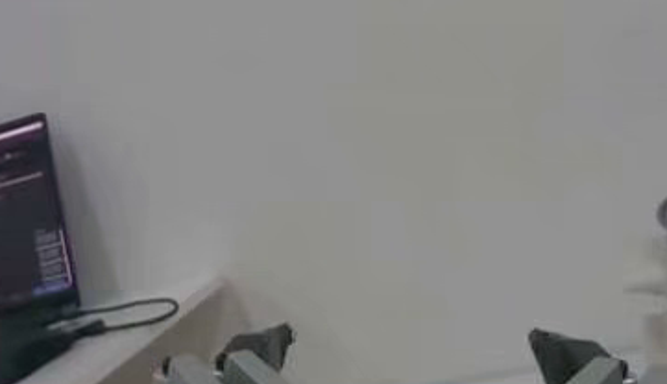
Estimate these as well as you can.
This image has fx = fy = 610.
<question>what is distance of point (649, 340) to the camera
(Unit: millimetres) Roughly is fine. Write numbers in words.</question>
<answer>Four hundred forty-six millimetres</answer>
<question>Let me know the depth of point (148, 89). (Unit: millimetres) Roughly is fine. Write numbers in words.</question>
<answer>Eight hundred twenty millimetres</answer>
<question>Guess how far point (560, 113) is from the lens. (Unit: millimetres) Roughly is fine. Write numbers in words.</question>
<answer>Six hundred eighty-five millimetres</answer>
